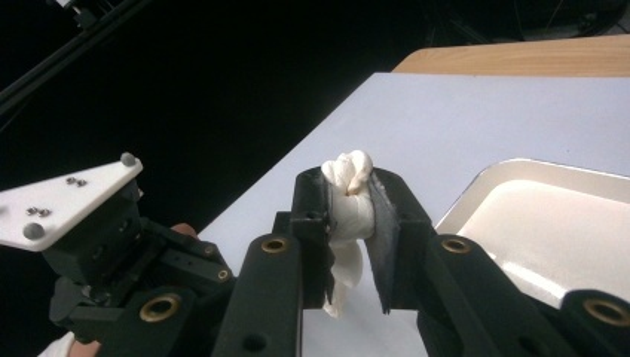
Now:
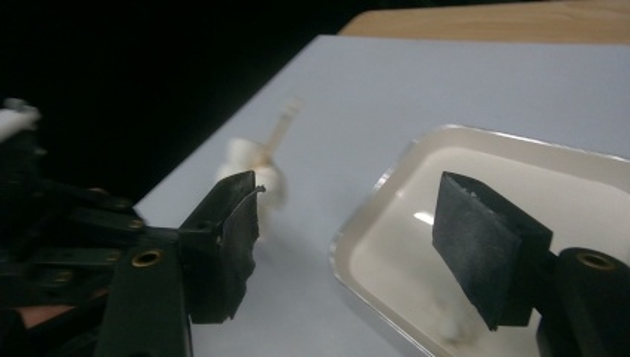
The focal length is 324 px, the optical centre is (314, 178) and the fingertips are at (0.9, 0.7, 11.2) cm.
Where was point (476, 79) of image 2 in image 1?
[540, 113]
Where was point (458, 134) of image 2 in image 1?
[526, 167]
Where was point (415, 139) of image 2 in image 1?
[481, 171]
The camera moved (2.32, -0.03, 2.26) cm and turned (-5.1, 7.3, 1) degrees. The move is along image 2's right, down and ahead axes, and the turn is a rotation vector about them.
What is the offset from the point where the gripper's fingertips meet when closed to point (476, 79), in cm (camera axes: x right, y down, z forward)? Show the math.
Same point in image 1: (540, 113)
Lens distortion: small, but the parallax is too slight for a reliable depth
Depth: about 29.9 cm
Right of the camera: about 15.1 cm
Down from the camera: about -9.2 cm
From the fingertips = (right, down, depth) - fingertips = (15.1, -9.2, 29.9) - (0.9, 0.7, 11.2) = (14.2, -9.9, 18.7) cm
Is that point where the fingertips would close? no
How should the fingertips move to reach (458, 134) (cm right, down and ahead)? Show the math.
Same point in image 1: (526, 167)
Lens distortion: small, but the parallax is too slight for a reliable depth
Depth: about 25.0 cm
Right of the camera = (x - centre x) * depth / focal length = (458 - 314) * 25.0 / 324 = 11.1 cm
Down from the camera = (y - centre y) * depth / focal length = (134 - 178) * 25.0 / 324 = -3.4 cm
From the fingertips = (right, down, depth) - fingertips = (11.1, -3.4, 25.0) - (0.9, 0.7, 11.2) = (10.2, -4.1, 13.8) cm
Is that point where the fingertips would close? no
